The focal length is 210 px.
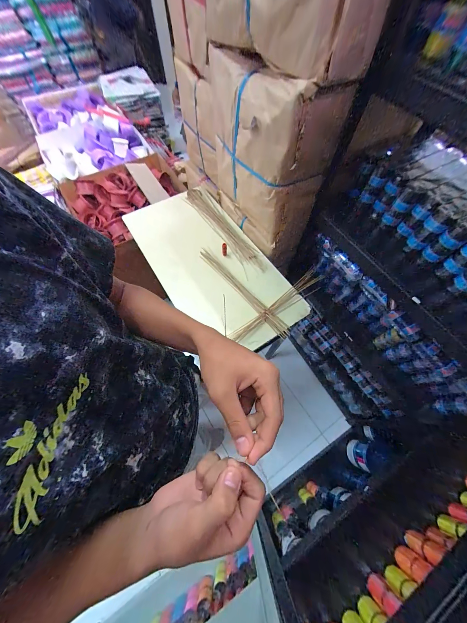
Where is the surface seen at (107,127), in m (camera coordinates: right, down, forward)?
(-0.926, -1.351, 1.573)

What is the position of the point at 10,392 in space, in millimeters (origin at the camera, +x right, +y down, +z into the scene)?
(-164, 60, 158)

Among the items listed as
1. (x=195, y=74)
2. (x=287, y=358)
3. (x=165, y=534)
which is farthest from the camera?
(x=287, y=358)

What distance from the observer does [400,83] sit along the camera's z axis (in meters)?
0.454

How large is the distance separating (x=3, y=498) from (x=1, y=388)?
0.076 meters

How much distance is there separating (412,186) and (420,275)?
0.829 feet

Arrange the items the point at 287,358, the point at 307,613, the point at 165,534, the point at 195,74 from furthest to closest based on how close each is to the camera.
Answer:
the point at 287,358, the point at 195,74, the point at 307,613, the point at 165,534

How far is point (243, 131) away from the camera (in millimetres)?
570

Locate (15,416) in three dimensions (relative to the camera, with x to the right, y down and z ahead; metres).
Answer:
(-0.164, 0.079, 0.161)

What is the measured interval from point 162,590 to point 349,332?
4.566 ft

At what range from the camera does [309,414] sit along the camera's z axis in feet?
4.345

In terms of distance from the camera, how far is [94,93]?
6.012 ft

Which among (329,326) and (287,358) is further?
(287,358)

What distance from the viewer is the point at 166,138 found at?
87.51 inches

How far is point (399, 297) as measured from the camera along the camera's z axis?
0.677m

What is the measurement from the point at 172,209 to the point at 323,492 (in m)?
1.460

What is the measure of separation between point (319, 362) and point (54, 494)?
1.318m

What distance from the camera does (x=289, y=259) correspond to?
956 mm

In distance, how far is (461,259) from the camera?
21.71 inches

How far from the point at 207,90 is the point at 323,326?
1.042 m

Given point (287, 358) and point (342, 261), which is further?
point (287, 358)

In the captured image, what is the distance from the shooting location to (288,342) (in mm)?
1423
